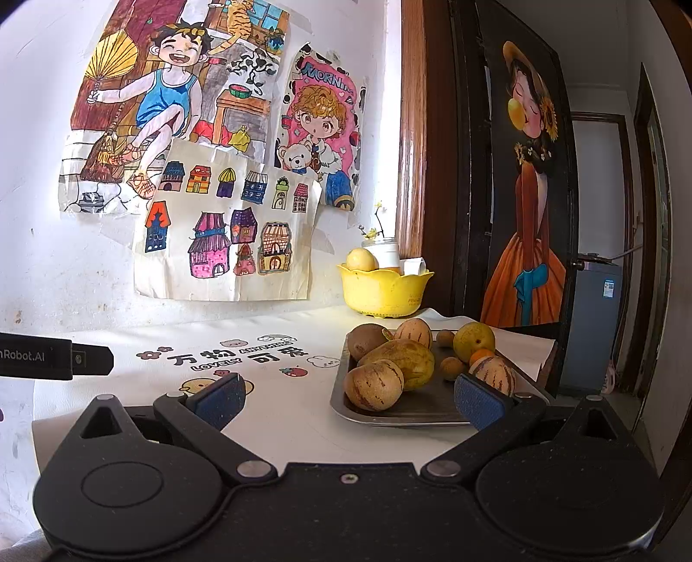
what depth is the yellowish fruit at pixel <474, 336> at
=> 36.7 cm
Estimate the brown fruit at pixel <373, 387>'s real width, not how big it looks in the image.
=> 4.9 cm
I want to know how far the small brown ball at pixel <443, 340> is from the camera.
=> 46.1 cm
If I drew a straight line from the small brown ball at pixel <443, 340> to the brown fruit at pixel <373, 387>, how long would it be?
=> 24.3 cm
